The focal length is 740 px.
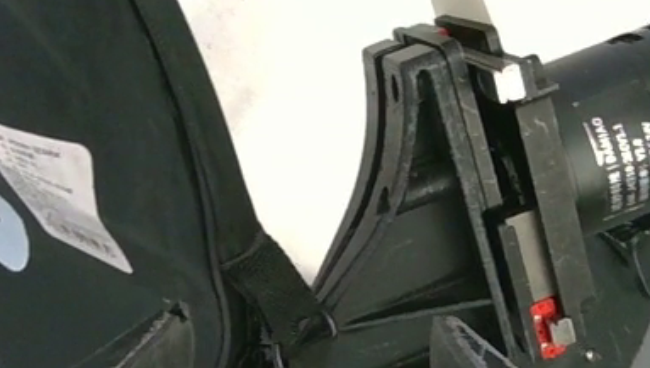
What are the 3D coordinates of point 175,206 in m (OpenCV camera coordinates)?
(-0.039, 0.006, 0.192)

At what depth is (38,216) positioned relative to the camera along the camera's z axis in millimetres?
230

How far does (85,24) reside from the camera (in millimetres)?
168

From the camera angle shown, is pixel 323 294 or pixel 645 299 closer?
pixel 323 294

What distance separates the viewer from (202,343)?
0.221 metres

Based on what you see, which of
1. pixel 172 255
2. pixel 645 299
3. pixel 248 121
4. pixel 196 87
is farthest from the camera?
pixel 645 299

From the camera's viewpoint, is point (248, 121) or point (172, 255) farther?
point (248, 121)

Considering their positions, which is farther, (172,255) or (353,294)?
(353,294)

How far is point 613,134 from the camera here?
0.690ft

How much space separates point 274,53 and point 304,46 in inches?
0.85

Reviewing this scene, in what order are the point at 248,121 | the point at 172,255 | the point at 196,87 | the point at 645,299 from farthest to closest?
the point at 645,299 > the point at 248,121 > the point at 172,255 > the point at 196,87

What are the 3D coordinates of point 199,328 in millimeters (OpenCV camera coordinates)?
(-38, 43, 218)

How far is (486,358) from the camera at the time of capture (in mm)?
113

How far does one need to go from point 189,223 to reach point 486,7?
9.8cm

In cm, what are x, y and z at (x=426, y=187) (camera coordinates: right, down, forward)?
(2.9, 0.1, 21.1)

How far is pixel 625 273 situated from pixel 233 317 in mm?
467

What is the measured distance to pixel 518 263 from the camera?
210 millimetres

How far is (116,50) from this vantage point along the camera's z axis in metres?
0.168

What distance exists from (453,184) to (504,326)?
0.155ft

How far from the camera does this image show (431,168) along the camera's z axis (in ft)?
0.697

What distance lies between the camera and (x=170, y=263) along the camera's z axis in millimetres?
208

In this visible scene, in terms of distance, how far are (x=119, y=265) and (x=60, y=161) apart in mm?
38

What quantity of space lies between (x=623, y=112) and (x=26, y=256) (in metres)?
0.197
